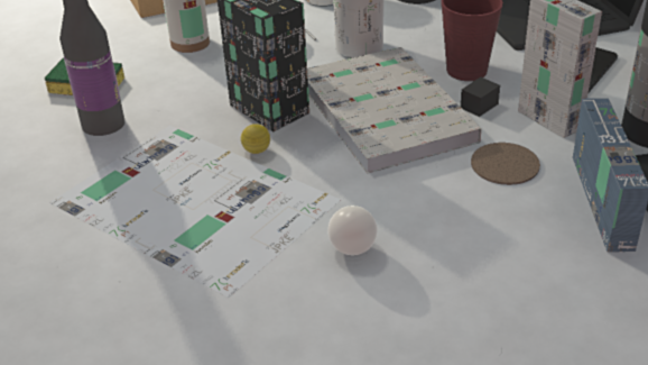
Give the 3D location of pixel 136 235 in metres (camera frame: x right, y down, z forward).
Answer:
(-0.223, 0.063, 1.072)

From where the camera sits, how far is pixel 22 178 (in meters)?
1.17

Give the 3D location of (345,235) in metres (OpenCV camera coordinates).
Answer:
(0.025, 0.059, 0.993)

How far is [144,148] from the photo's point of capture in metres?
1.22

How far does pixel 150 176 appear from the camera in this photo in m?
1.16

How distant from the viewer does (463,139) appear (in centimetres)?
118.7

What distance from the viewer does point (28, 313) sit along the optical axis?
97.5 centimetres

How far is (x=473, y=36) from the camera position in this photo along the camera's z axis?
1.27 meters

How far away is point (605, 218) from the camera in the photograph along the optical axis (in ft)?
3.33

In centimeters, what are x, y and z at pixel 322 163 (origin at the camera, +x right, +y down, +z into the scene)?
(-0.2, -2.5, 117.5)

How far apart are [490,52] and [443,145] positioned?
0.703ft

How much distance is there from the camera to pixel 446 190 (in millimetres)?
1119

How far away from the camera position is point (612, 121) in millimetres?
1063
